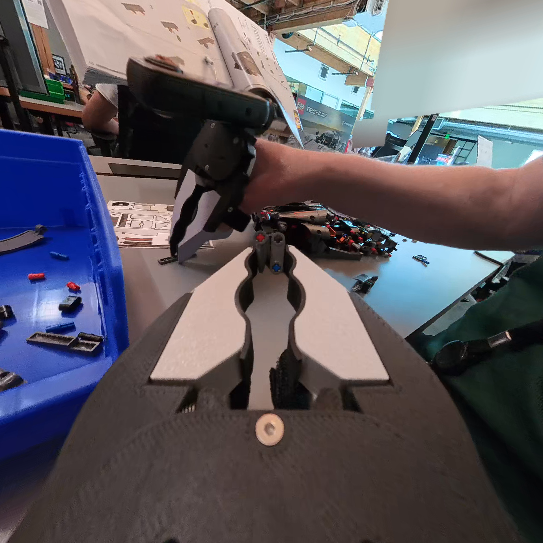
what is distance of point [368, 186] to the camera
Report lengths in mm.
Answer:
about 268 millimeters
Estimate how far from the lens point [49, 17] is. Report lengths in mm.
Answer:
about 3170 millimeters
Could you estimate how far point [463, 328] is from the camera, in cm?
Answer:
about 24.2 centimeters
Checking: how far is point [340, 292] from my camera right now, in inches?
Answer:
about 3.7 inches
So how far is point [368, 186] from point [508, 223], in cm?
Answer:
about 16.2 centimeters
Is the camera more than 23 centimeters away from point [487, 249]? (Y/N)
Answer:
Y
